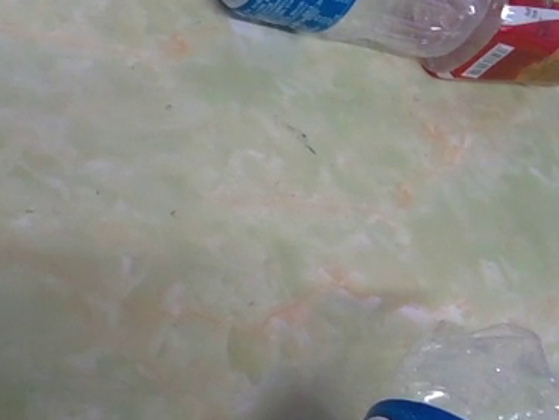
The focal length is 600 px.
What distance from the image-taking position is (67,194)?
0.640ft

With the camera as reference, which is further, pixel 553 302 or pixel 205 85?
pixel 553 302

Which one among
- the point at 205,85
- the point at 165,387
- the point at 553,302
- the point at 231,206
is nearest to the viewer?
the point at 165,387

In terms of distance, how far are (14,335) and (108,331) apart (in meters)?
0.029

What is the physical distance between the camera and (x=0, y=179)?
185mm

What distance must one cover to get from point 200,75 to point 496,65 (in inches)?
6.56

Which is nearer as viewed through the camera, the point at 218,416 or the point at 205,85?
the point at 218,416

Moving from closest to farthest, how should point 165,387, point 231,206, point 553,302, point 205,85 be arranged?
1. point 165,387
2. point 231,206
3. point 205,85
4. point 553,302

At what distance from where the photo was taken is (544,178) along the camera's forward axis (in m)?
0.352

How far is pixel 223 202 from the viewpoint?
0.748ft

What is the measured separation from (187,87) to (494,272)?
0.167m

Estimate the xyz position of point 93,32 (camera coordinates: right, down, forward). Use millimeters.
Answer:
(-74, -71, 233)

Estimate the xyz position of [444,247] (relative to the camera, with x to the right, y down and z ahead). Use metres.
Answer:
(0.074, 0.018, 0.282)

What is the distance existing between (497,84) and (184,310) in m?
0.260

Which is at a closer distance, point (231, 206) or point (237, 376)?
point (237, 376)

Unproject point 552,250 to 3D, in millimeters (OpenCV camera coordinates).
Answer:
(139, 21, 324)

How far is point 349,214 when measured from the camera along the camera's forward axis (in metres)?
0.260

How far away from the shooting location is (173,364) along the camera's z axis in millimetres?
188

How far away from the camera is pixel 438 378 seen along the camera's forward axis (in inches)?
7.35

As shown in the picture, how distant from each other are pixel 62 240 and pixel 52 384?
47 mm

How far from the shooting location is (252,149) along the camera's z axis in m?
0.248

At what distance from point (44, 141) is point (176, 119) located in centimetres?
5.5

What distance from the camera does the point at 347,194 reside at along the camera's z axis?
26.5 centimetres
